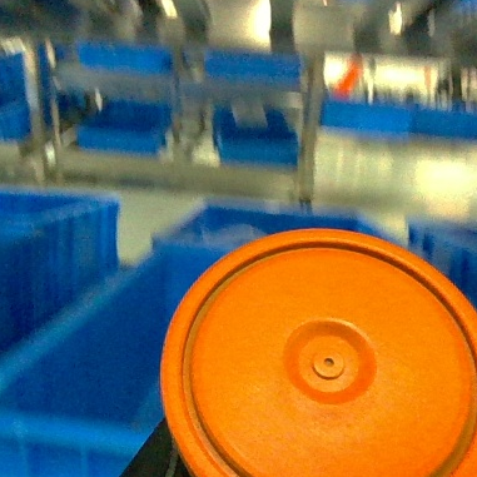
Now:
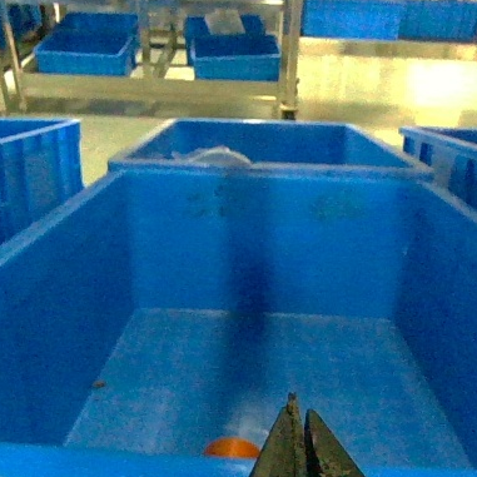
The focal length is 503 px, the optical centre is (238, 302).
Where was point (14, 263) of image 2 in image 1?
[92, 316]
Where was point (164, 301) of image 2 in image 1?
hidden
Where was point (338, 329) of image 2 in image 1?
hidden
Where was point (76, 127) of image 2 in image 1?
[117, 204]
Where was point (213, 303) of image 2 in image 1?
hidden
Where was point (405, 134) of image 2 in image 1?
[410, 226]
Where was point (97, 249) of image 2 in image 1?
[142, 310]
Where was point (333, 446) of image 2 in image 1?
on the gripper
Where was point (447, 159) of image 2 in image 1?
[445, 251]
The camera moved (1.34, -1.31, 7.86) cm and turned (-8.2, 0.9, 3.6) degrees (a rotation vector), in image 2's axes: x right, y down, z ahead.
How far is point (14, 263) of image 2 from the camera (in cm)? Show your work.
Match in image 1: (92, 316)
Lens distortion: small
Without the rotation = (92, 316) rotated by (8.2, -0.9, -3.6) degrees = (82, 253)
Shift in x = 82 − 14 = 68 px
Pixels from centre = 82 − 238 = -156 px
Depth = (focal length × move right − pixels from centre × move ahead) ÷ shift = (503 × 1.34 − (-156) × 7.86) ÷ 68 = (674.02 − (-1226.16)) ÷ 68 = 1900.18 ÷ 68 = 27.9 cm
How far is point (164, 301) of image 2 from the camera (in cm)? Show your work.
Match in image 1: hidden, so can't triangulate
Estimated depth ≈ 56.4 cm
